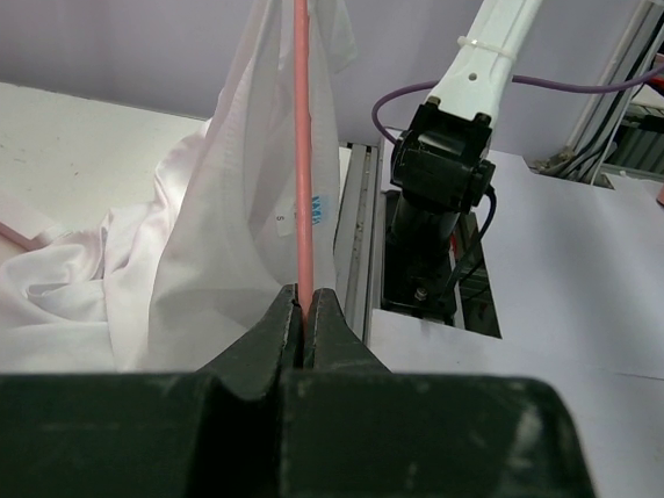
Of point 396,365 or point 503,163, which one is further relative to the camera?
point 503,163

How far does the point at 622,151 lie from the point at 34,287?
1.024m

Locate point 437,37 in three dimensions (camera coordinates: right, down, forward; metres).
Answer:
(0.144, -0.290, 0.623)

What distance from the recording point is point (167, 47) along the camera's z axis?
0.668 m

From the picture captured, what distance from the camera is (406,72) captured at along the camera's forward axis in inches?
25.77

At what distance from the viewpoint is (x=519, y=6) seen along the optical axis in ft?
1.242

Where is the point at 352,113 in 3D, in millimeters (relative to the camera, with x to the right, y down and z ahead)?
(31, -208, 698)

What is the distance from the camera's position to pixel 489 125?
1.248ft

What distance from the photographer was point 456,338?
404 millimetres

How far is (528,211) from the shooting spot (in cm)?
59.8

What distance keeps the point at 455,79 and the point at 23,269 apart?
0.375 m

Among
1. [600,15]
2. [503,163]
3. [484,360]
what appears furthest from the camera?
[503,163]

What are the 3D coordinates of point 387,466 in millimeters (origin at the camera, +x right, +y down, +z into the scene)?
(4, 15, 31)

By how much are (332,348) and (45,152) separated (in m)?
0.571

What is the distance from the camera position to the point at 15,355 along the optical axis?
292 millimetres

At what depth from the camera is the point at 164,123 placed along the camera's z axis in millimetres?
635

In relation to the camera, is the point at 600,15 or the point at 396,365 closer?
the point at 396,365

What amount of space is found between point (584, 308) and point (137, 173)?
0.513 meters

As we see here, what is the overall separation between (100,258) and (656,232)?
669 millimetres

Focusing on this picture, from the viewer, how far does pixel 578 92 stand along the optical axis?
602mm

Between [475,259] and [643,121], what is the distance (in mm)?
634

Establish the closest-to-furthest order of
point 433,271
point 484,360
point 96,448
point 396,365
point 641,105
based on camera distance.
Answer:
point 96,448 → point 396,365 → point 484,360 → point 433,271 → point 641,105

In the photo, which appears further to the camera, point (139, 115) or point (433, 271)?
point (139, 115)
